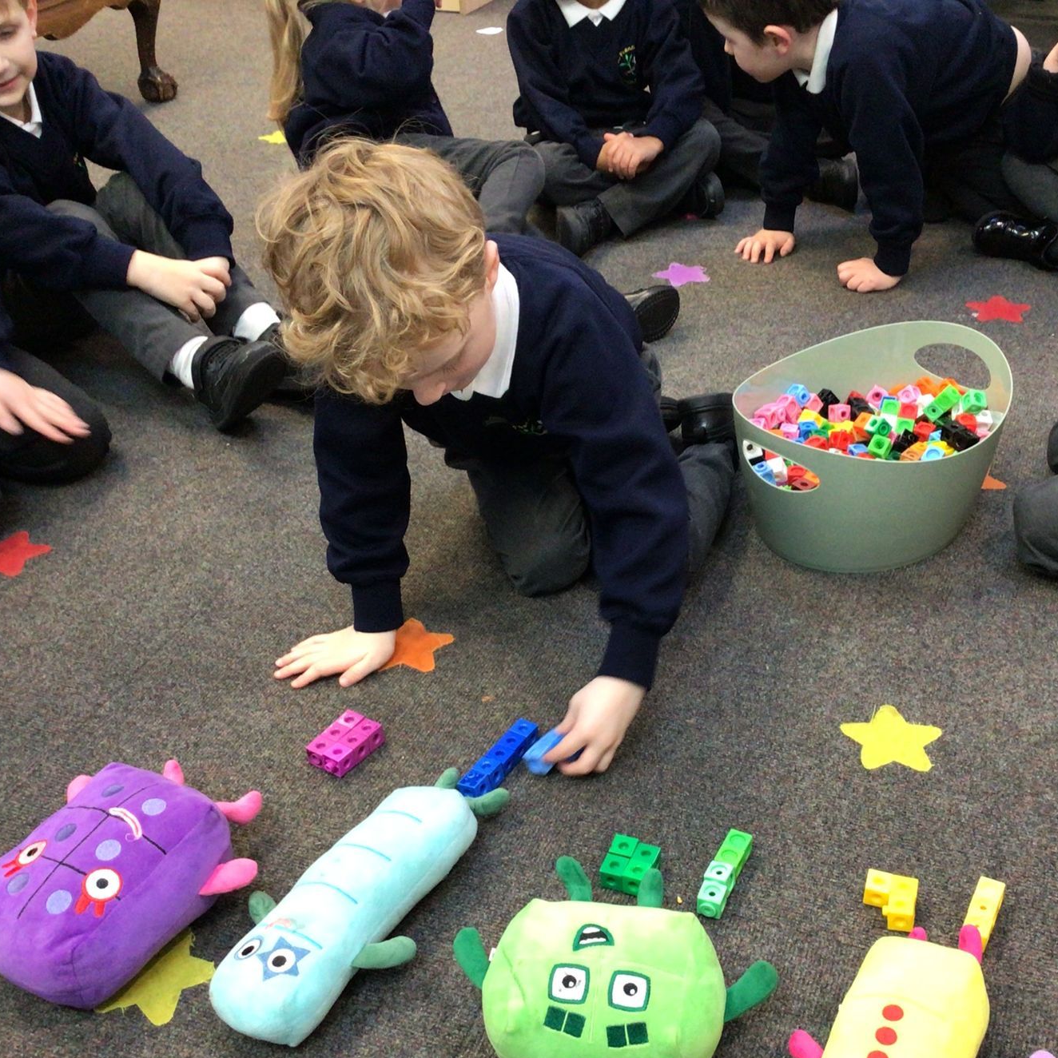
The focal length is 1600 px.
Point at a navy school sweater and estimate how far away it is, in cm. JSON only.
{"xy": [529, 419], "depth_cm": 140.7}
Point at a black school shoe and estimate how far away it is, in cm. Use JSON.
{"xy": [236, 376], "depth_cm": 172.6}
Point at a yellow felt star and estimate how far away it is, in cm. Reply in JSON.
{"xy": [162, 982], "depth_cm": 122.2}
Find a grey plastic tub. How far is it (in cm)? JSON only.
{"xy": [867, 487], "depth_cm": 145.2}
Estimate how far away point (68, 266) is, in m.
1.806
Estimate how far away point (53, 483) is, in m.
1.738
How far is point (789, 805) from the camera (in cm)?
131.3
